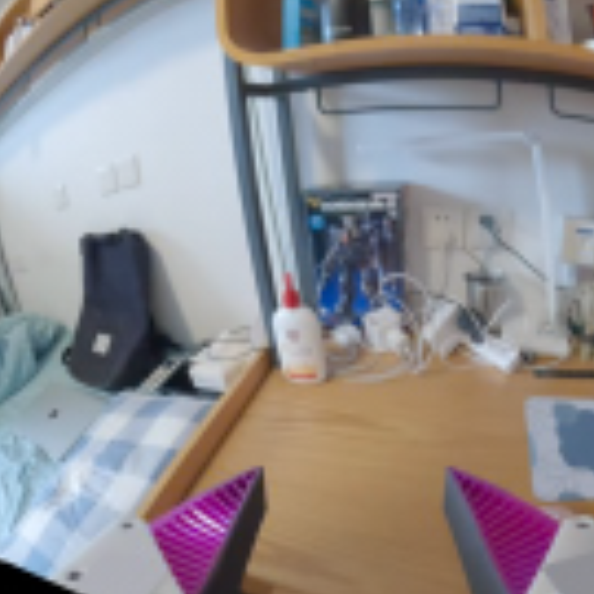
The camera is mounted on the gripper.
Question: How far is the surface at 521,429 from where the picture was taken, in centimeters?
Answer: Around 48.9 centimeters.

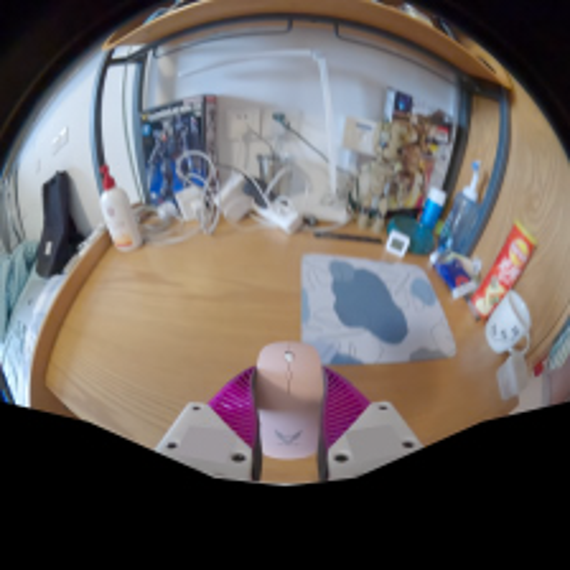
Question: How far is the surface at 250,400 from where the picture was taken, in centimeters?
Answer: Around 10.5 centimeters.

